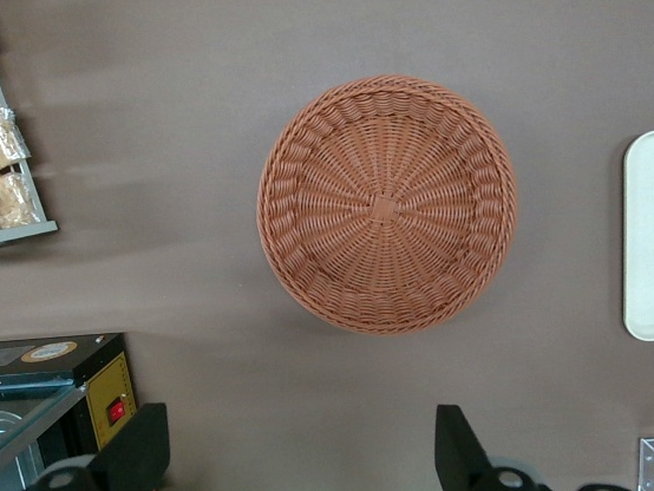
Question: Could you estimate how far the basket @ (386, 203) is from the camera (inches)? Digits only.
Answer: 22.1

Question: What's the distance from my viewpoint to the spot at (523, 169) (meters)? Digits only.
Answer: 0.556

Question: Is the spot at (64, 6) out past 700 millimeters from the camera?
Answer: no

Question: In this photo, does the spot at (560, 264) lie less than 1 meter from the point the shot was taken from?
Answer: yes

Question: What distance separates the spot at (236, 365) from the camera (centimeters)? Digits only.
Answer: 62.6

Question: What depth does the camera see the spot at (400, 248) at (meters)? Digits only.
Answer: 0.571

